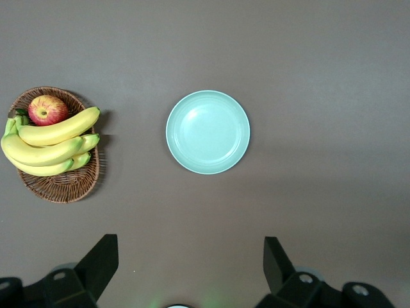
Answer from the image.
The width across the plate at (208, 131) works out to 0.199m.
